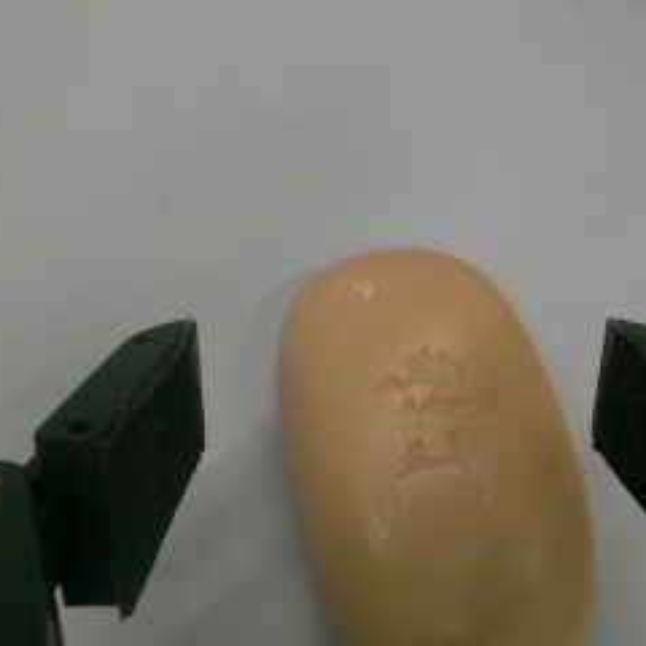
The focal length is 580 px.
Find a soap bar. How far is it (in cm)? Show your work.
Location: (442, 493)
Edge pixels: (290, 477), (567, 433)
Apparent size = √((567 − 290)² + (477 − 433)²) = 280 px
Actual size ≈ 5.3 cm
Distance from the camera = focal length × actual size ÷ apparent size = 580 × 5.3 ÷ 280 = 11.0 cm
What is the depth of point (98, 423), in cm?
6.8
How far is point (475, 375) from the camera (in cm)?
11.3
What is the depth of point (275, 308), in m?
0.15
